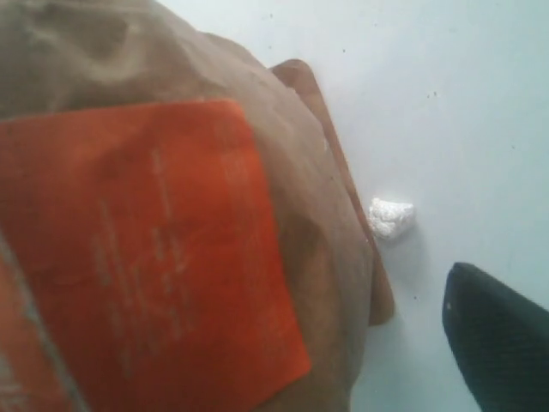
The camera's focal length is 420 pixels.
What's the camera depth reading for the spot at (438, 39) in inches? A rough figure will do.
Answer:
7 in
What's the camera depth reading for the spot at (527, 258) in inches? A rough figure will do.
Answer:
7 in
What's the camera depth reading for the crumb at (390, 217) in inches? A rough figure will do.
Answer:
7 in
What's the camera depth reading for the spot at (433, 118) in inches? A rough figure will do.
Answer:
7 in
